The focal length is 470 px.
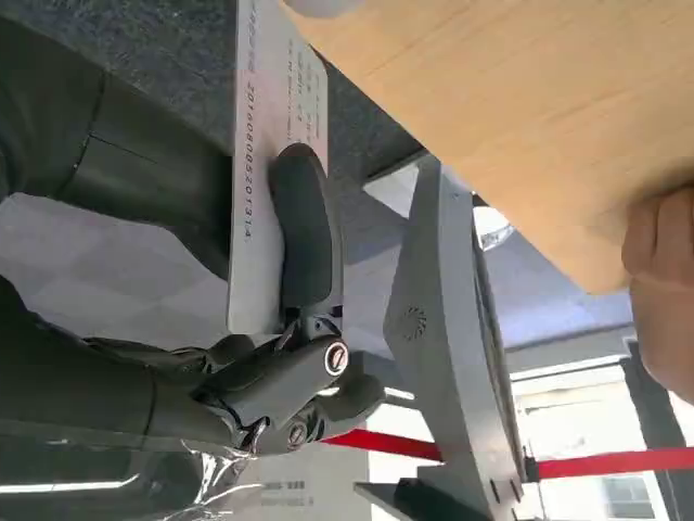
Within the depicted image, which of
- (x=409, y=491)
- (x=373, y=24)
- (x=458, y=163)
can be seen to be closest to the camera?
(x=373, y=24)

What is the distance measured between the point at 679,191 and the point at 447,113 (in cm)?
17.5

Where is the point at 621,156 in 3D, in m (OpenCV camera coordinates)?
(0.164, -0.062, 0.295)

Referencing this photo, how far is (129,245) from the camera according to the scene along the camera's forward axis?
6.150 feet

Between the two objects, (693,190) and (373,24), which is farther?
(693,190)

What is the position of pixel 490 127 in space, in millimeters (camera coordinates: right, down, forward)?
(79, -74, 269)

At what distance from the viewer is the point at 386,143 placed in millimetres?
1404

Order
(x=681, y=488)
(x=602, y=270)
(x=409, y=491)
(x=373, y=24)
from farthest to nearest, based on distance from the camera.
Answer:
1. (x=681, y=488)
2. (x=409, y=491)
3. (x=602, y=270)
4. (x=373, y=24)

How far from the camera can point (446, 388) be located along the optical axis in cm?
113.9

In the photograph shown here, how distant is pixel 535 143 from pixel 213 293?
2.22 metres

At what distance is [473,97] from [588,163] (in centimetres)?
10.1

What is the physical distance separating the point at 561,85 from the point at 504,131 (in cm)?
3.7

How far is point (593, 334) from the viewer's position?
123.23 inches

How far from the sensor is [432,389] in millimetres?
1166

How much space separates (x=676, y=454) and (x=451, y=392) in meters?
0.56

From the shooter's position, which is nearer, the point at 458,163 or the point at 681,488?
the point at 458,163

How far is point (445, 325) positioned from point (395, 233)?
2.397ft

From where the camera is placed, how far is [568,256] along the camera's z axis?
0.40 m

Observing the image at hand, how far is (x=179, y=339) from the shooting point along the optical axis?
290.4 cm

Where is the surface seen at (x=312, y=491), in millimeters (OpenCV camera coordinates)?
(-224, 1492, 3003)

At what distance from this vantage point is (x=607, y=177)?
31.3 centimetres

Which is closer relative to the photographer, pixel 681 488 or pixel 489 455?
pixel 489 455

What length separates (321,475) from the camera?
302.2cm
